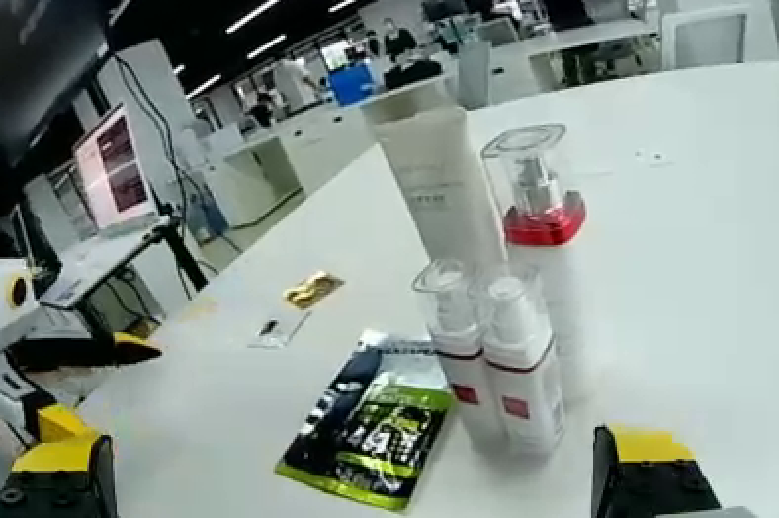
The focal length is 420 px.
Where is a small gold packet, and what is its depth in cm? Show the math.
Position in the image: (319, 283)
Edges: (292, 302), (332, 277)
Size in pixels = sqrt((332 - 292)^2 + (302 - 277)^2) = 47 px
True size: about 6.1 cm
Depth = focal length * true size / size in pixels = 420 * 6.1 / 47 = 54.5 cm
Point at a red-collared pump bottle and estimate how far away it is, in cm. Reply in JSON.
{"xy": [542, 214], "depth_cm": 18.3}
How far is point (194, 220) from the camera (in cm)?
401.5
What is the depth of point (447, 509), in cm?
20.4
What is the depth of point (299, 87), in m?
4.81
